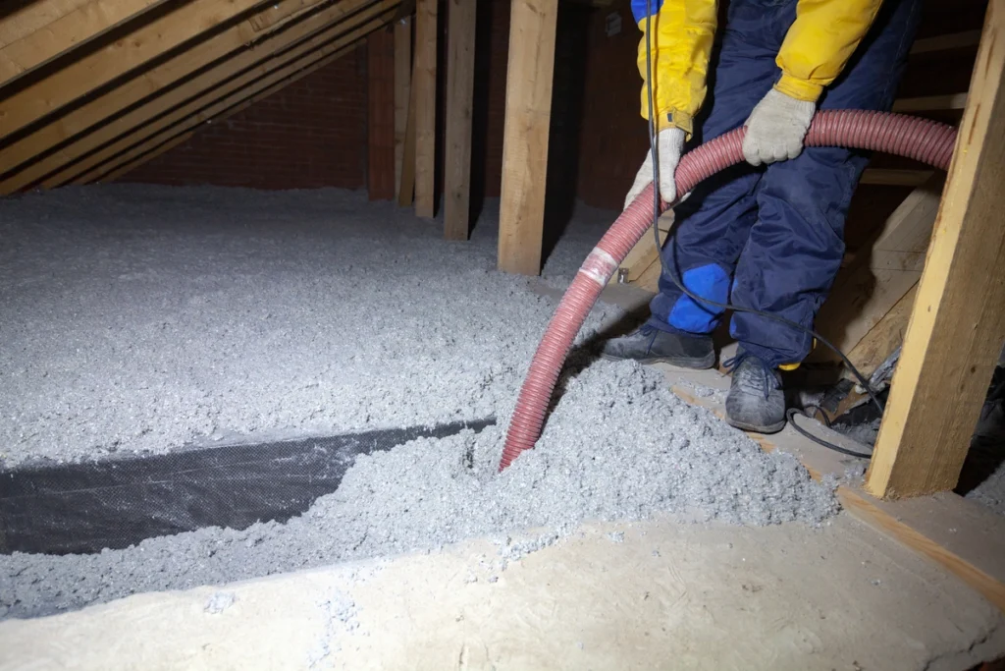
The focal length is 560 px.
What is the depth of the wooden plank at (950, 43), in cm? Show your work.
Edge pixels: (912, 47), (980, 37)
Actual span ≈ 19.8 cm
Apparent span = √((980 − 912)² + (47 − 37)²) = 69 px
Depth = focal length × actual span / apparent span = 560 × 19.8 / 69 = 160.7 cm
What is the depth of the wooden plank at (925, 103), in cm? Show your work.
Edge pixels: (893, 107), (966, 100)
Actual span ≈ 20.4 cm
Apparent span = √((966 − 893)² + (107 − 100)²) = 73 px
Depth = focal length × actual span / apparent span = 560 × 20.4 / 73 = 156.5 cm
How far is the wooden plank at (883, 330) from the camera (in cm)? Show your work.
Edge pixels: (918, 286), (848, 358)
Actual span ≈ 29.4 cm
Apparent span = √((918 − 848)² + (358 − 286)²) = 100 px
Depth = focal length × actual span / apparent span = 560 × 29.4 / 100 = 164.6 cm
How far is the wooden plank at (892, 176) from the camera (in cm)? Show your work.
Edge pixels: (862, 176), (928, 178)
Actual span ≈ 20.1 cm
Apparent span = √((928 − 862)² + (178 − 176)²) = 66 px
Depth = focal length × actual span / apparent span = 560 × 20.1 / 66 = 170.5 cm
